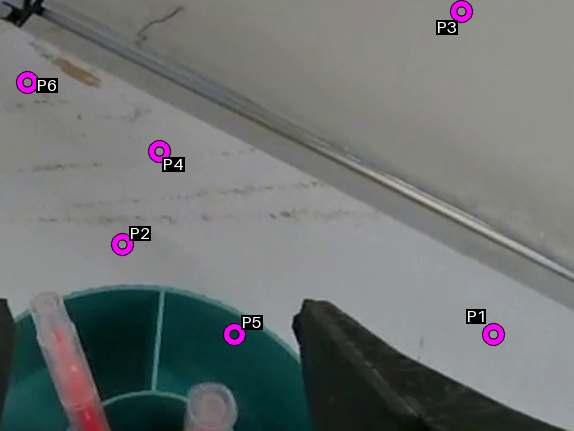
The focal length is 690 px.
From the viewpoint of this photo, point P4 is 38 centimetres away.
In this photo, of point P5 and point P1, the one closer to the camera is point P5.
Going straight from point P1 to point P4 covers 20 centimetres.
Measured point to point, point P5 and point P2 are 12 centimetres apart.
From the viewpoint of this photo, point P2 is 35 centimetres away.
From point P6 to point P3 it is 23 centimetres.
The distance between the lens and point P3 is 33 centimetres.
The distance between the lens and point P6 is 37 centimetres.
